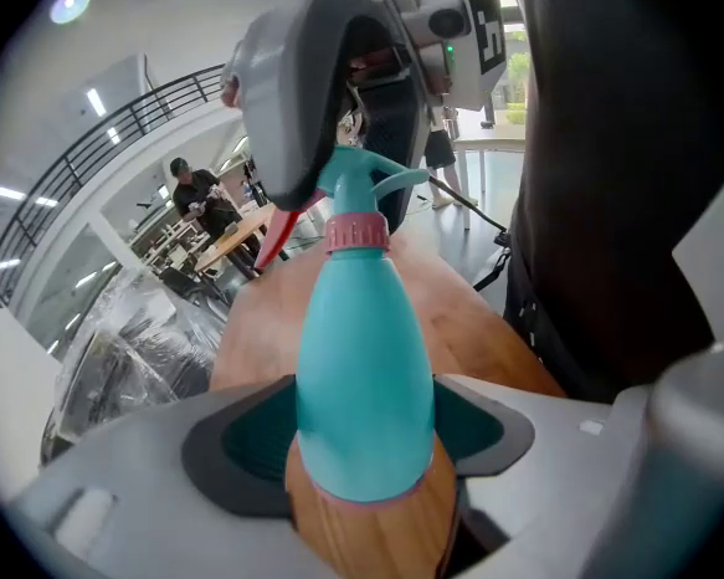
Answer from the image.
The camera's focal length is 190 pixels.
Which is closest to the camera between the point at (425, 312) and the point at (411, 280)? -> the point at (425, 312)
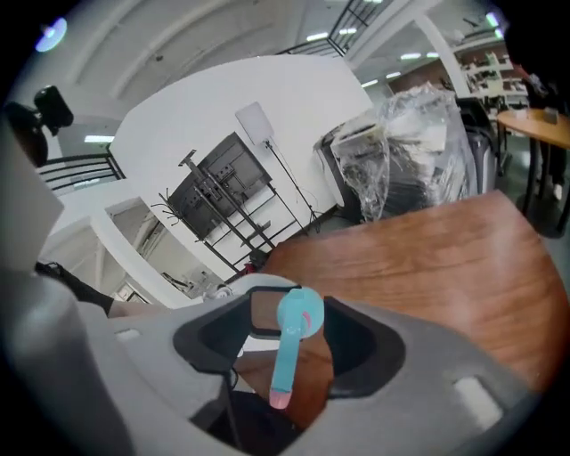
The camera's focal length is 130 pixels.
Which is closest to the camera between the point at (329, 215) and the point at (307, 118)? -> the point at (307, 118)
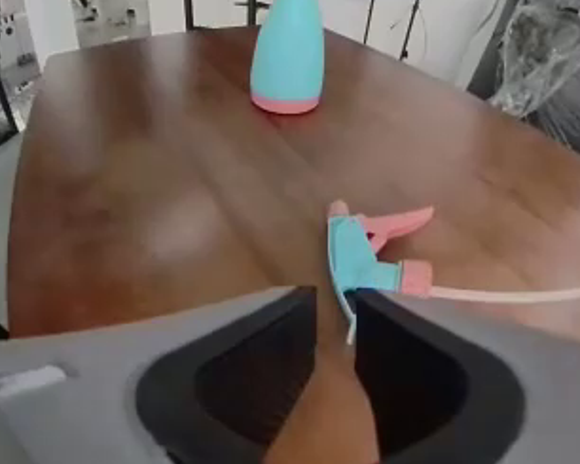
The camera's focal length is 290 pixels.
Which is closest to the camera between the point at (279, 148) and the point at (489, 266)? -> the point at (489, 266)
